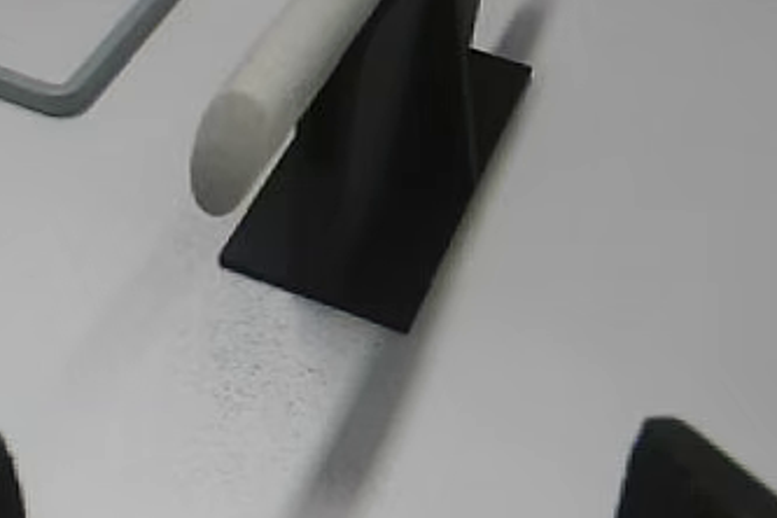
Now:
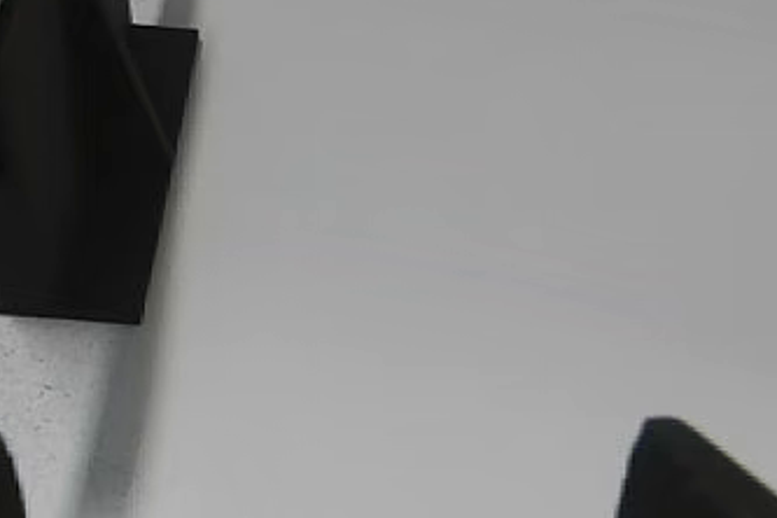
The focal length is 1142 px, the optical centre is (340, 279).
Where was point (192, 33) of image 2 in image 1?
[525, 69]
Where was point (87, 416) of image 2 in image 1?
[338, 407]
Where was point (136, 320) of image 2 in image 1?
[405, 328]
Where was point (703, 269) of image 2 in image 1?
out of view
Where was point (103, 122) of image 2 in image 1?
[424, 135]
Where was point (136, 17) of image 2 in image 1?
[476, 43]
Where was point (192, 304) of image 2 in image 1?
[462, 329]
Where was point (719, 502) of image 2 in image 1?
on the gripper
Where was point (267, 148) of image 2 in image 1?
[571, 198]
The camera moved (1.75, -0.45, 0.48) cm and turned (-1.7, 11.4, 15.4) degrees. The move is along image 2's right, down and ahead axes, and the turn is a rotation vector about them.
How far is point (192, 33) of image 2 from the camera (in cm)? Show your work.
In image 1: (525, 69)
Lens distortion: small
Without the rotation = (525, 69) rotated by (1.7, -11.4, -15.4) degrees = (233, 24)
Disparity in x = 233 - 192 = 41 px
Pixels from centre = 233 - 340 = -107 px
Depth = (focal length * move right - pixels from centre * move ahead) / disparity = (1142 * 1.75 - (-107) * 0.48) / 41 = (1998.5 - (-51.36)) / 41 = 2049.86 / 41 = 50.0 cm
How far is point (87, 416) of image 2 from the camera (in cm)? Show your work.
In image 1: (338, 407)
Lens distortion: small
Without the rotation = (338, 407) rotated by (1.7, -11.4, -15.4) degrees = (141, 402)
Disparity in x = 141 - 87 = 54 px
Pixels from centre = 141 - 340 = -199 px
Depth = (focal length * move right - pixels from centre * move ahead) / disparity = (1142 * 1.75 - (-199) * 0.48) / 54 = (1998.5 - (-95.52)) / 54 = 2094.02 / 54 = 38.8 cm
